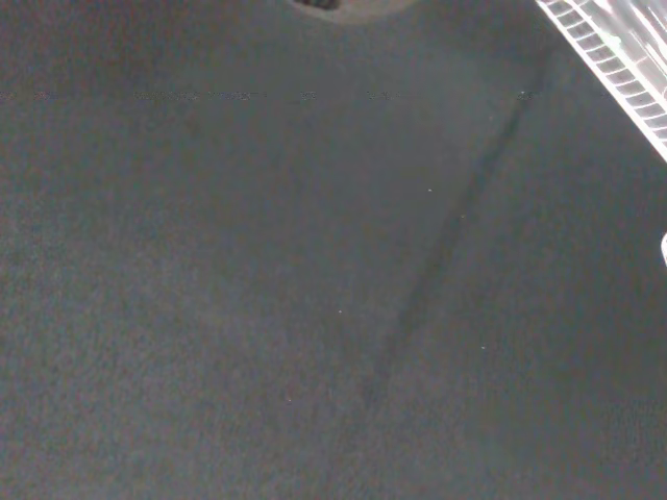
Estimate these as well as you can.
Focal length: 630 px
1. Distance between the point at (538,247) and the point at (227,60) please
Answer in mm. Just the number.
161
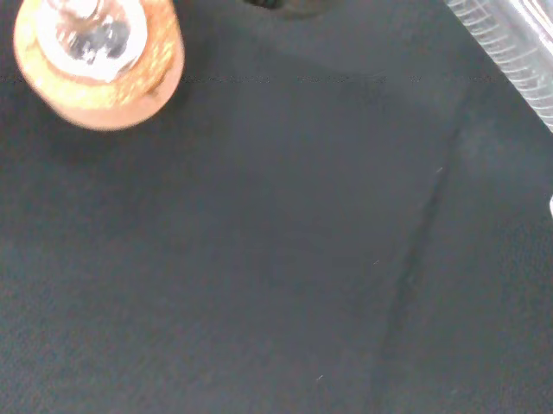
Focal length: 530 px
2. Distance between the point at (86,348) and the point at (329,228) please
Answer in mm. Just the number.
138
